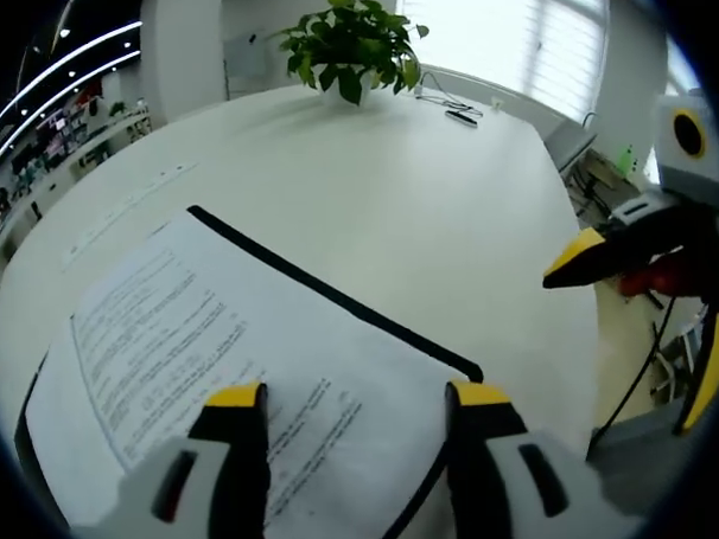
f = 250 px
- 83 cm: is the spot at 373,113 farther than that from the camera? Write 1 for yes and 0 for no.
- 0
- ok so the spot at 144,260 and the spot at 272,462, which one is further away from the camera in this shot
- the spot at 144,260
- Quick one: depth of the spot at 481,265 in cm?
- about 20.3 cm
- Depth check: is the spot at 562,346 in front of the spot at 459,119 from the camera's point of view? Write 1 for yes and 0 for no.
- 1
- Could you estimate how far the spot at 383,271 is from the camera in cm?
- about 19.1 cm
